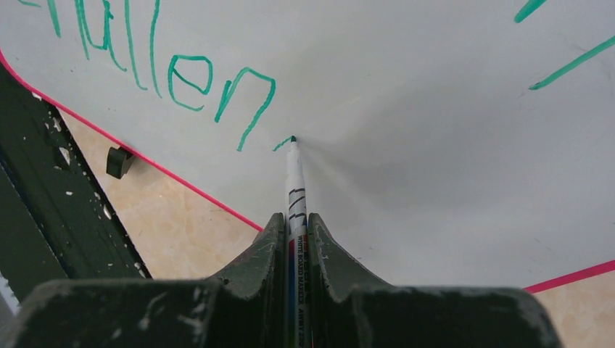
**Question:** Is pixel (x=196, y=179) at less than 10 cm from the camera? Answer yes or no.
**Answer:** no

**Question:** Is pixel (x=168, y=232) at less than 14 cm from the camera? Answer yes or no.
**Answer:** no

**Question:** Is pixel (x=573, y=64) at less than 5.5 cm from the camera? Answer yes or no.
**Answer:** no

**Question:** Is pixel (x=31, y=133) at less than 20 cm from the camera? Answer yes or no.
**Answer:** no

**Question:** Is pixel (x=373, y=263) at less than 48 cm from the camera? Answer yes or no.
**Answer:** yes

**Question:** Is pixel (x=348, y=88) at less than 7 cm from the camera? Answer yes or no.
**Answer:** no

